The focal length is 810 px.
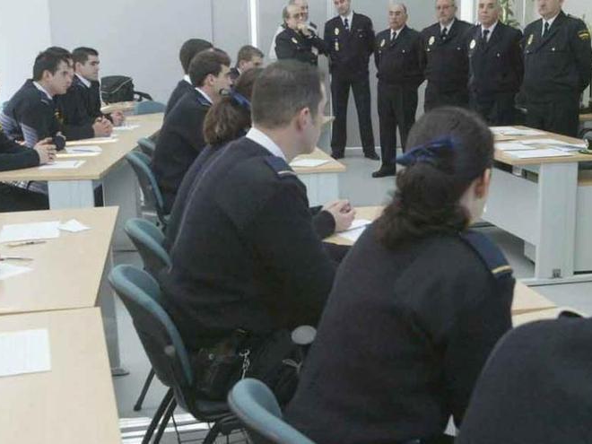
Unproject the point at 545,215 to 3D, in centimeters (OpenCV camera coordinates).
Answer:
(142, -4, 461)

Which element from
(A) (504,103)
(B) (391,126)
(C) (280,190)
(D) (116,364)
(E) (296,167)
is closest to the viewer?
(C) (280,190)

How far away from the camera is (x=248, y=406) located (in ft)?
4.54

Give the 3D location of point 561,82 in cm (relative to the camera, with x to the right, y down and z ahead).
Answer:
(207, -109, 632)

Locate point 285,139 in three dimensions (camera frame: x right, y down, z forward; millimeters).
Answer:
(-31, -248, 2418)

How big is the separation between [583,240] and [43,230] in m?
3.08

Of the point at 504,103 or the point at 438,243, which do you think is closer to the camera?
the point at 438,243

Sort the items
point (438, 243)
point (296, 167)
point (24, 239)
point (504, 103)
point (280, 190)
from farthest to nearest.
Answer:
1. point (504, 103)
2. point (296, 167)
3. point (24, 239)
4. point (280, 190)
5. point (438, 243)

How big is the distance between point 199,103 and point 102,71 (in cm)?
554

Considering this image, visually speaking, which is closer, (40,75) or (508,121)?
(40,75)

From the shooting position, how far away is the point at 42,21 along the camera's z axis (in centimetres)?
926

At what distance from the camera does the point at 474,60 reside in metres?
7.19

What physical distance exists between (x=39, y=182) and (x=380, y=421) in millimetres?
3704

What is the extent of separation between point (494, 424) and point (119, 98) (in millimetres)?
8436

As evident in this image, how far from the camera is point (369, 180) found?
7.92 meters

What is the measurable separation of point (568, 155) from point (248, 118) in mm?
2221

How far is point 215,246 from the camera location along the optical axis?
2168 mm

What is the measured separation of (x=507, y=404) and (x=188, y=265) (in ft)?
4.37

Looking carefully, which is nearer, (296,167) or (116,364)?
(116,364)

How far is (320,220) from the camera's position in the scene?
2.89m

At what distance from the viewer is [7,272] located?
2.52 m

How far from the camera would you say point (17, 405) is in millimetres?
1589

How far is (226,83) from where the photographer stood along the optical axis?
4782 millimetres
